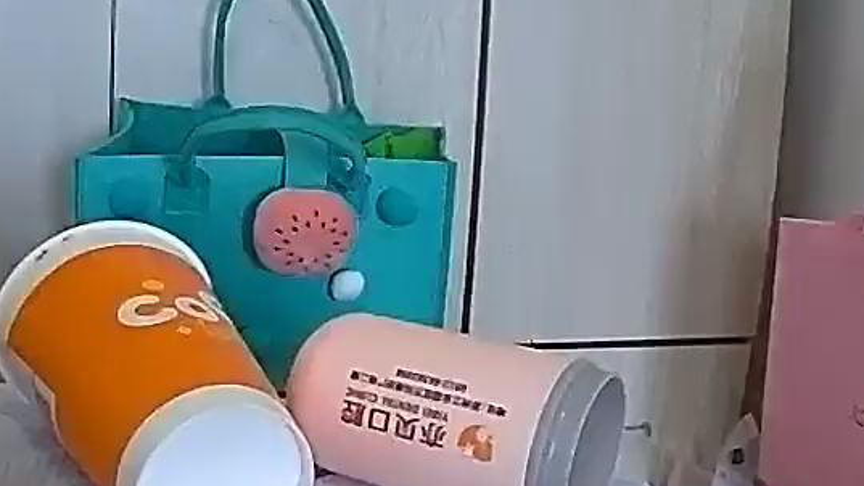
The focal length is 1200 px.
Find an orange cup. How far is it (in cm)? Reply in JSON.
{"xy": [156, 395], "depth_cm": 36.1}
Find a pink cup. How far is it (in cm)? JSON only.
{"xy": [446, 419], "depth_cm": 39.4}
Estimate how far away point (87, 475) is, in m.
0.390
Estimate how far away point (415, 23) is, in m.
1.111
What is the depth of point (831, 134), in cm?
113.3
